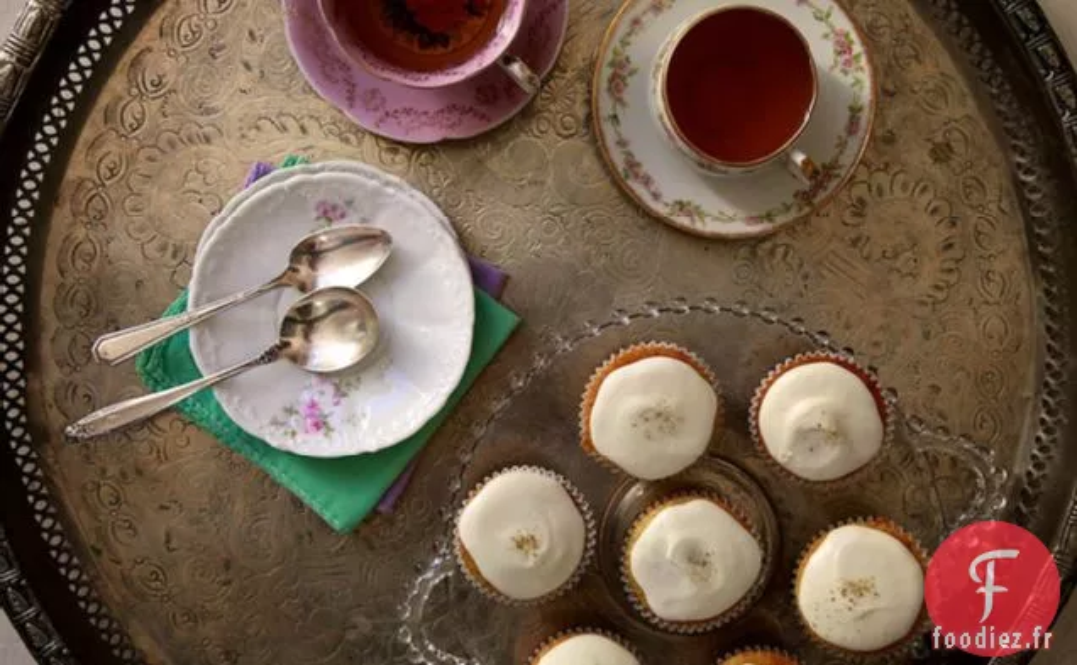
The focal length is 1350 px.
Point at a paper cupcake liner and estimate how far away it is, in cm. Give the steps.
Location: (691, 625)
Opposite edges: (622, 584), (769, 552)
Apparent span = sqrt((769 - 622)^2 + (584 - 552)^2) = 150 px
Actual span: about 7.2 cm
Depth = focal length * actual span / apparent span = 1350 * 7.2 / 150 = 64.8 cm
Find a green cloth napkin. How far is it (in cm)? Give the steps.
Location: (312, 472)
Opposite edges: (149, 388), (451, 412)
Apparent span = sqrt((451 - 149)^2 + (412 - 388)^2) = 303 px
Actual span: about 14.2 cm
Depth = focal length * actual span / apparent span = 1350 * 14.2 / 303 = 63.3 cm
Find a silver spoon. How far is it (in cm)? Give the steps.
Location: (298, 342)
Opposite edges: (68, 434), (376, 312)
Apparent span = sqrt((376 - 68)^2 + (434 - 312)^2) = 331 px
Actual span: about 15.4 cm
Depth = focal length * actual span / apparent span = 1350 * 15.4 / 331 = 62.8 cm
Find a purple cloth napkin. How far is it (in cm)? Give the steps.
Location: (481, 281)
Opposite edges: (275, 166), (403, 491)
Apparent span = sqrt((403 - 275)^2 + (491 - 166)^2) = 349 px
Actual span: about 16.6 cm
Depth = focal length * actual span / apparent span = 1350 * 16.6 / 349 = 64.2 cm
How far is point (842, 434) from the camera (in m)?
0.621
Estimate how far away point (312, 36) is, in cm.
63.3
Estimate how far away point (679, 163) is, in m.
0.634
